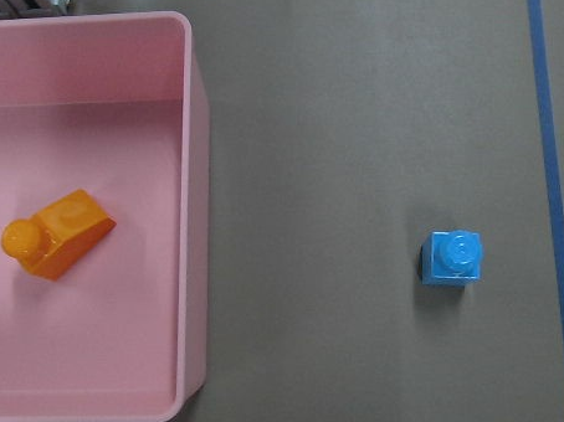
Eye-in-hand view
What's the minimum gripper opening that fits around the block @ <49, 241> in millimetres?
~43 millimeters
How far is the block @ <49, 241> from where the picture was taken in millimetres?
~385 millimeters
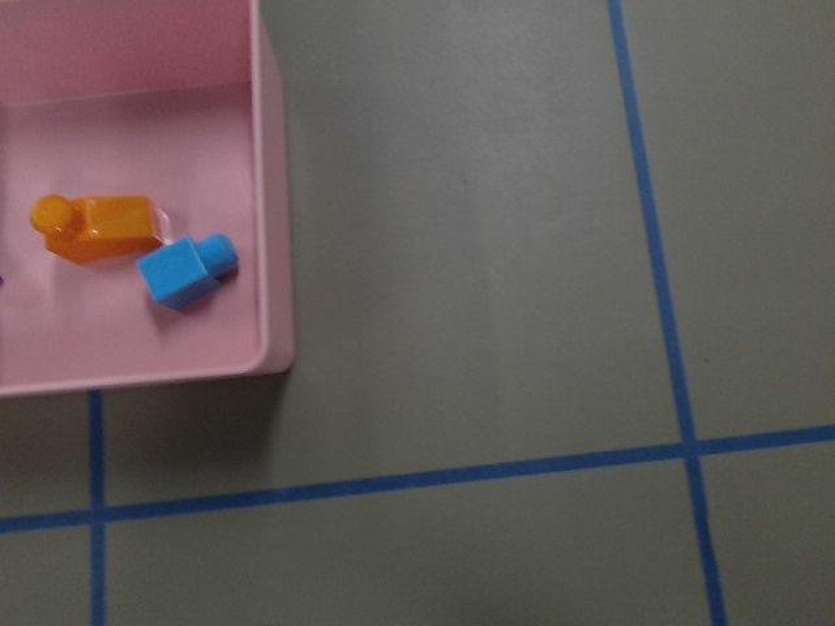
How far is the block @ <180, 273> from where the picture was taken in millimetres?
~394 millimeters
